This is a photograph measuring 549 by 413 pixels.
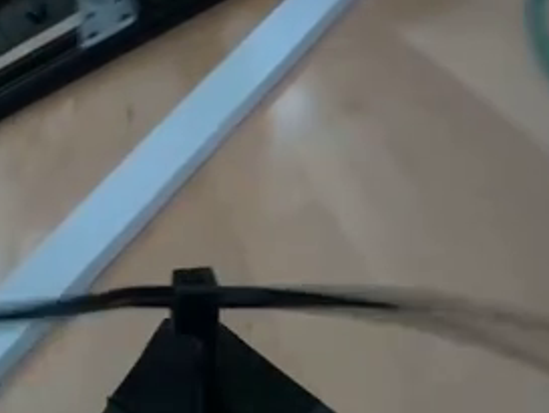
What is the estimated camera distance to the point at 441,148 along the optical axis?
1.030ft

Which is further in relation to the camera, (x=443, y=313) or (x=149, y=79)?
(x=149, y=79)

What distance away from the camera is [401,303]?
0.834ft

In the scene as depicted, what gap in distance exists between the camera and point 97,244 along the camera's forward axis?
1.102ft

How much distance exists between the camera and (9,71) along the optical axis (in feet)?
1.948

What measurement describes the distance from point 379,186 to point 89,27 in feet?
1.186

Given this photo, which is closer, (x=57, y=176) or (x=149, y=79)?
(x=57, y=176)

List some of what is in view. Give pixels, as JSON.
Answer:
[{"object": "ziptie", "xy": [302, 295]}]

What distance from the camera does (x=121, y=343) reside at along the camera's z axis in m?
0.287

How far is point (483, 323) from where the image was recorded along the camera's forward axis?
0.237 metres

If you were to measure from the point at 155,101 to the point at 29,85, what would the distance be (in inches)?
6.23

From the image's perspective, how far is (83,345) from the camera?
295mm

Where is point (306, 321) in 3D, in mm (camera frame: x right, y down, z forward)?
(12, 45, 263)

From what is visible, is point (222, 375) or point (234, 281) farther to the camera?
point (234, 281)

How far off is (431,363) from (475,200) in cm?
8.0

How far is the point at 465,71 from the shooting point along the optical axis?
0.353 metres

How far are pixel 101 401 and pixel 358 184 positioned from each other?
152mm

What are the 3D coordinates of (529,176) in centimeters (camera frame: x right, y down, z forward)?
(9.9, -1.1, 28.3)
